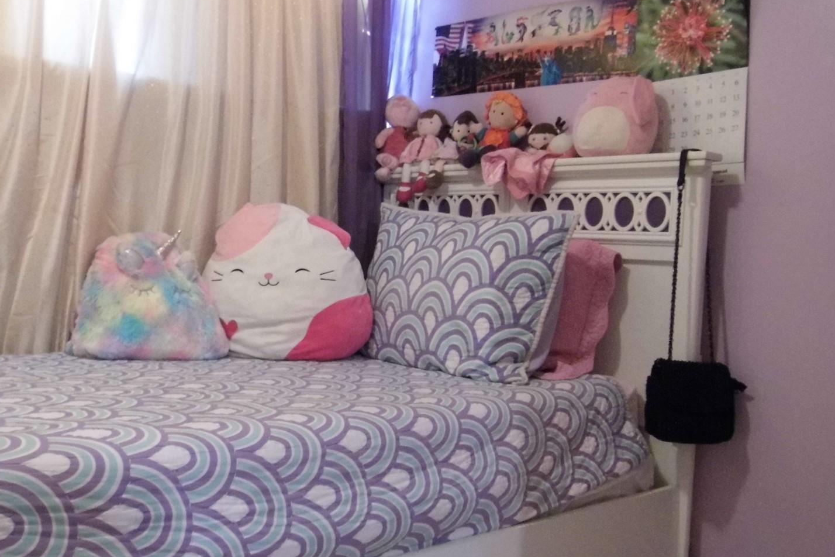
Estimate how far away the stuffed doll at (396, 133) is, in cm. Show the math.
Edge pixels: (407, 97), (380, 181)
Real size ≈ 28.1 cm
Apparent size = √((407 - 380)² + (181 - 97)²) = 88 px
Focal length ≈ 860 px
Depth = focal length · real size / apparent size = 860 · 28.1 / 88 = 274.6 cm
